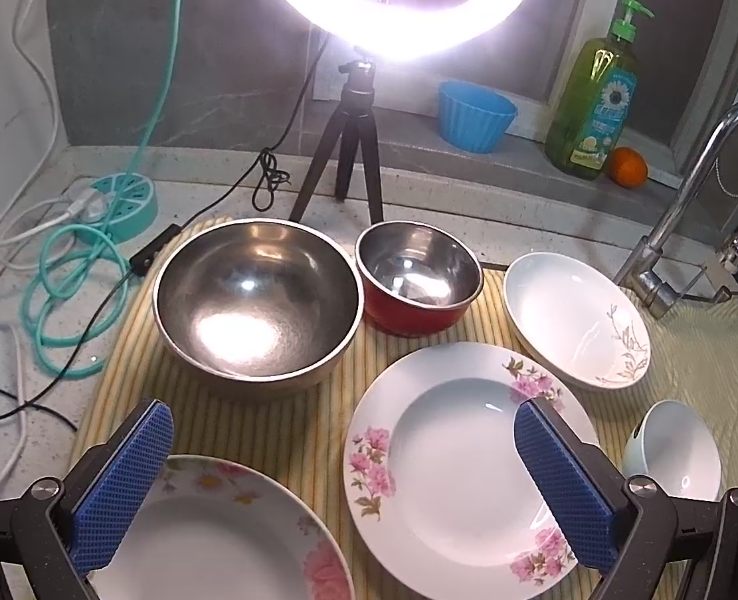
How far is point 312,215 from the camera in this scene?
0.497 meters

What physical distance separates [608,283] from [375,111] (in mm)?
392

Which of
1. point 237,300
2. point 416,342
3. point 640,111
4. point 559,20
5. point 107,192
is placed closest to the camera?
point 237,300

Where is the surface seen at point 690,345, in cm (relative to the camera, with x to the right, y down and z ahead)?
(42.6, 6.5, 41.4)

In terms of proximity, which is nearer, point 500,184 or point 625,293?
point 625,293

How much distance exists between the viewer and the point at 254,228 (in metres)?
0.311

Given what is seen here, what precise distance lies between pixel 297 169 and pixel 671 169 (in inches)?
28.99

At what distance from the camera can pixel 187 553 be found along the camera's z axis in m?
0.201

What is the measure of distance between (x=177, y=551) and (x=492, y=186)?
1.775 feet

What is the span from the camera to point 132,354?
0.934 ft

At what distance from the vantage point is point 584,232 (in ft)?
1.879

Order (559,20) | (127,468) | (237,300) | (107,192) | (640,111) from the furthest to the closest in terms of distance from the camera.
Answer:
(640,111) > (559,20) > (107,192) > (237,300) > (127,468)

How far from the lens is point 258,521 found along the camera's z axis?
21.6cm

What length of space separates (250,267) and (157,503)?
0.621 feet

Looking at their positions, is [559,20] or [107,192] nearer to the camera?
[107,192]

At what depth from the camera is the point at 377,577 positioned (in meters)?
0.220

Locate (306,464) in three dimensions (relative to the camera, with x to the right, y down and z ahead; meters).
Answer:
(-0.042, 0.114, 0.264)

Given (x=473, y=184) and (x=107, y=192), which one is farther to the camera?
(x=473, y=184)

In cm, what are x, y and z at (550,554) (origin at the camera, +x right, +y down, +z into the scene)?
(12.6, 17.5, 22.1)

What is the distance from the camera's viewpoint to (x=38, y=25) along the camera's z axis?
0.961 ft

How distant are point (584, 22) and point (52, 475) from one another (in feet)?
2.709

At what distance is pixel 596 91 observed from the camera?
43.2 cm

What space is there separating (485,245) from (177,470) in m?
0.442
